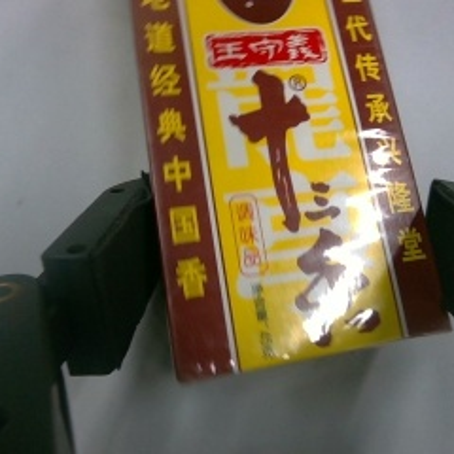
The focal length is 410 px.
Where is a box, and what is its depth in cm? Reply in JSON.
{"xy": [299, 260], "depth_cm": 8.5}
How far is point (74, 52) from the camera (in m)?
0.113
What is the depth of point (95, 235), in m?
0.068
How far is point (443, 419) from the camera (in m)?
0.107
